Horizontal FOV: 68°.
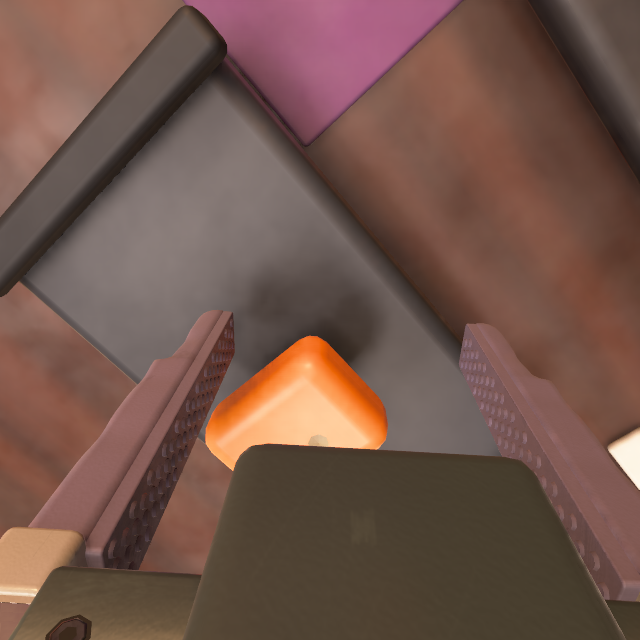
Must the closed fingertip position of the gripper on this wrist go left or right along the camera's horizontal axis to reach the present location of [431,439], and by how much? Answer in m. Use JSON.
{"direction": "right", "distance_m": 0.039}

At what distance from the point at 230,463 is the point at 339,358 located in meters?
0.052

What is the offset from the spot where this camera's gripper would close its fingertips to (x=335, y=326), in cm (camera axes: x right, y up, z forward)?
(-0.4, 0.4, 2.0)

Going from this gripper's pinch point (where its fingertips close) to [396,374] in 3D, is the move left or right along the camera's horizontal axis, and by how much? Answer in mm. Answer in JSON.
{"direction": "right", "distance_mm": 22}

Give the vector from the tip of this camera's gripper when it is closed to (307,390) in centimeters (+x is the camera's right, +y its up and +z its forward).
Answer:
(-1.4, -1.6, -1.9)

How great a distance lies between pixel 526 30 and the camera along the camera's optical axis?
176 millimetres

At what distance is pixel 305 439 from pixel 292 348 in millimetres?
31

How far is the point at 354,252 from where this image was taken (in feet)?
0.580

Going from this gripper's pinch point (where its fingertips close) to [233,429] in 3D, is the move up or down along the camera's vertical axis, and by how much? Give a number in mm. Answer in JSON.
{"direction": "down", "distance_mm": 30}

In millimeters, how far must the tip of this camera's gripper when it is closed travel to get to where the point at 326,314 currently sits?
22

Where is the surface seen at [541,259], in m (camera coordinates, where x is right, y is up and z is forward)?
(0.098, 0.027, 0.209)

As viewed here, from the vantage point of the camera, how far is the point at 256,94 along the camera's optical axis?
173mm

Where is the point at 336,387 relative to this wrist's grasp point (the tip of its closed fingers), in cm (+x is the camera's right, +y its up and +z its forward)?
(-0.5, -1.5, -1.7)

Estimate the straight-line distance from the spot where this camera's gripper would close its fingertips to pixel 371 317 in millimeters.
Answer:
22

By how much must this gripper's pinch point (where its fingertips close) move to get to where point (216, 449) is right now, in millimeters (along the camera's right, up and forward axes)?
(-45, -38, -8)

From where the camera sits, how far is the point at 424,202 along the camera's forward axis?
0.201 metres

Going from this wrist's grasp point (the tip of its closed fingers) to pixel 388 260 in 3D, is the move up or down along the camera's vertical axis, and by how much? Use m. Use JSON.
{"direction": "up", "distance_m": 0.030}

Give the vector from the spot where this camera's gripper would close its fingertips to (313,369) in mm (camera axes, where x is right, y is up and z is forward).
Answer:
(-12, -9, -20)

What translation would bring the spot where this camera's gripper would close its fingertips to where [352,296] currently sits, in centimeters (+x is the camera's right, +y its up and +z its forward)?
(0.3, 1.6, 1.5)

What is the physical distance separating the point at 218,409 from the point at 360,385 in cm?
5.2
